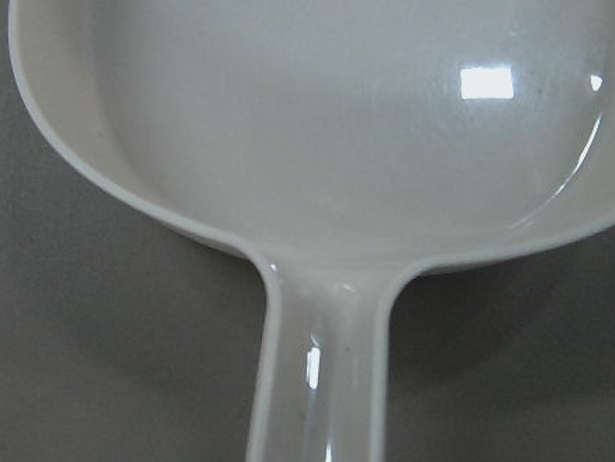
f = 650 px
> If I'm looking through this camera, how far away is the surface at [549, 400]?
220 mm
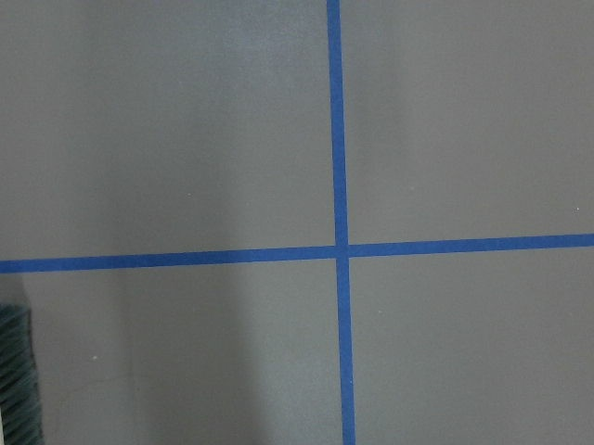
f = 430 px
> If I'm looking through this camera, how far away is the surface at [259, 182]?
330 mm
